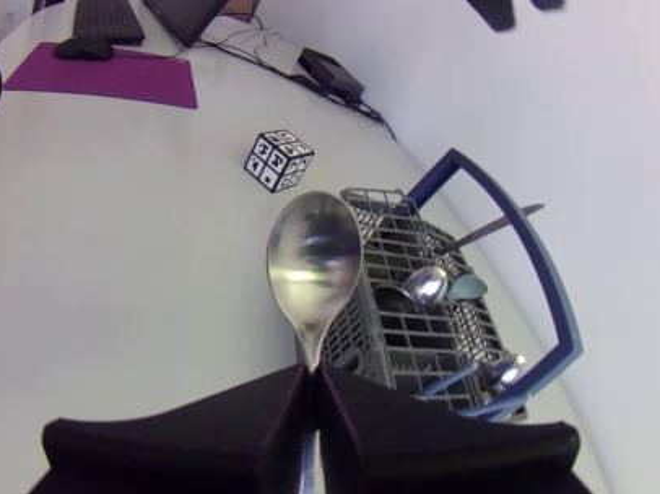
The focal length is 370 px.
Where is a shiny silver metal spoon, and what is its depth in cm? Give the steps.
Pixel: (309, 260)
Edge pixels: (266, 255), (349, 296)
Span in pixels = sqrt((349 - 266)^2 + (296 - 255)^2) = 93 px
Real span ≈ 2.6 cm
Distance from the camera = focal length * real span / span in pixels = 370 * 2.6 / 93 = 10.3 cm
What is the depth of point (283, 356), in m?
0.33
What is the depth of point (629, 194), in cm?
46.6
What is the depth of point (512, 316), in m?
0.61
